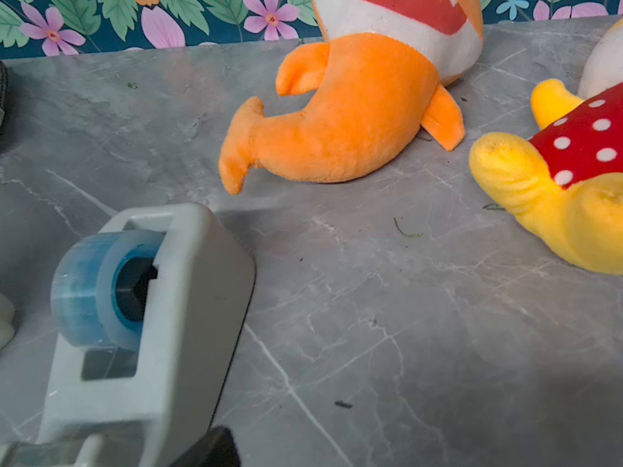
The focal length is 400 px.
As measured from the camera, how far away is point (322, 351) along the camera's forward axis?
20.3 centimetres

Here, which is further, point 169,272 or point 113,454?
point 169,272

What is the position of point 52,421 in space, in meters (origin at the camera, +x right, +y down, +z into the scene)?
(-0.094, 0.067, 0.189)

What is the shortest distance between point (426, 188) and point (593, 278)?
0.362ft

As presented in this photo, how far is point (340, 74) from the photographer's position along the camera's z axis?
24.3 cm

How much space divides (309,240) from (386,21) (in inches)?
5.23

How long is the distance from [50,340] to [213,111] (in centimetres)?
19.5

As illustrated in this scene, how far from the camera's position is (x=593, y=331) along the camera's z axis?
0.16 m

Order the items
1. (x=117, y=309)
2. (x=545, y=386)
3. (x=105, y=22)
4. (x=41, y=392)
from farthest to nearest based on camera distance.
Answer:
(x=105, y=22) > (x=41, y=392) > (x=117, y=309) > (x=545, y=386)

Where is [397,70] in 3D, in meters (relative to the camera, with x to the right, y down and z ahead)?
(0.053, -0.093, 0.238)

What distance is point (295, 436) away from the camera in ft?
0.60

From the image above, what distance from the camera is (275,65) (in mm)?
403

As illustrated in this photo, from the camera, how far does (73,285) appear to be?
0.18 m

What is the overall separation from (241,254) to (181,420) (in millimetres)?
82

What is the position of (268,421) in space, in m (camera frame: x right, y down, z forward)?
(-0.016, 0.077, 0.190)

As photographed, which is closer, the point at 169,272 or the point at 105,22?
the point at 169,272

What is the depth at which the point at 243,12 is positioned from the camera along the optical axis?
444 mm

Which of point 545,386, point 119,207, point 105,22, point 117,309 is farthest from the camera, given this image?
point 105,22

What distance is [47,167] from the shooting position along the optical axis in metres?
0.37

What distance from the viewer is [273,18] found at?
43.8 centimetres

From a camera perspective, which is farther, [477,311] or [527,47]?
[527,47]

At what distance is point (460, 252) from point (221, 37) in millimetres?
373

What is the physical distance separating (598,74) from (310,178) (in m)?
0.18
